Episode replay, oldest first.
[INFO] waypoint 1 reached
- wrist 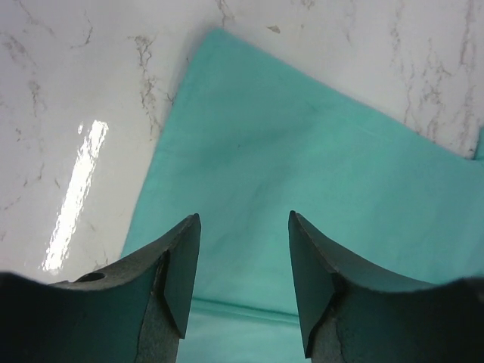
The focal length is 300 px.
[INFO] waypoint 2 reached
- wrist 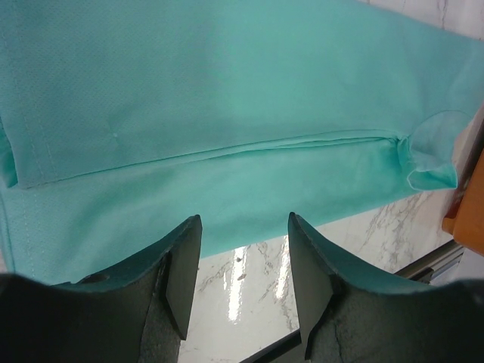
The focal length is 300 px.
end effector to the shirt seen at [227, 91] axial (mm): 109
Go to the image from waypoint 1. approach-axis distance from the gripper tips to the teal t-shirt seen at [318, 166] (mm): 126
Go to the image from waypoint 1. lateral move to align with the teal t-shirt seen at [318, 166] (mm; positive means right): 76
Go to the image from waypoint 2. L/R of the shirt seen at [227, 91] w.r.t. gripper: left
